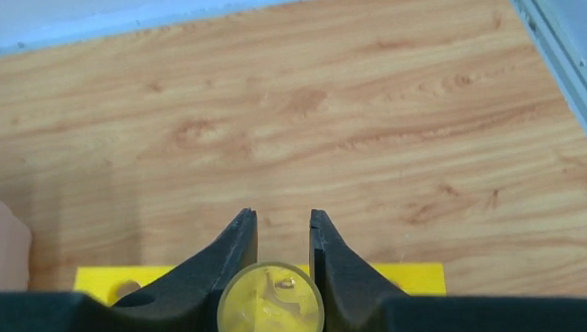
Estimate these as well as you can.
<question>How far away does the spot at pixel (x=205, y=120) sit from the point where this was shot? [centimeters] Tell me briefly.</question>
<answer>The depth of the spot at pixel (x=205, y=120) is 43.2 cm.</answer>
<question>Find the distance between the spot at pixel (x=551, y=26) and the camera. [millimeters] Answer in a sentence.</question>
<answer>The estimated depth of the spot at pixel (x=551, y=26) from the camera is 498 mm.</answer>
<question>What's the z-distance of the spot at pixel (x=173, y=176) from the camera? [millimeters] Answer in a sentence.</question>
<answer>The z-distance from the camera to the spot at pixel (x=173, y=176) is 405 mm.</answer>
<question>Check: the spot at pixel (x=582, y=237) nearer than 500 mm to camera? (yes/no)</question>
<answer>Yes</answer>
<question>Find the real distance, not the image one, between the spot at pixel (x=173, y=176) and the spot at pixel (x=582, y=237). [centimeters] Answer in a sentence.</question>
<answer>The actual distance between the spot at pixel (x=173, y=176) and the spot at pixel (x=582, y=237) is close to 35.6 cm.</answer>
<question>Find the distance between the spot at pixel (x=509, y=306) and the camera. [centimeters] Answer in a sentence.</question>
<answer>From the viewpoint of this photo, the spot at pixel (x=509, y=306) is 3.4 cm away.</answer>
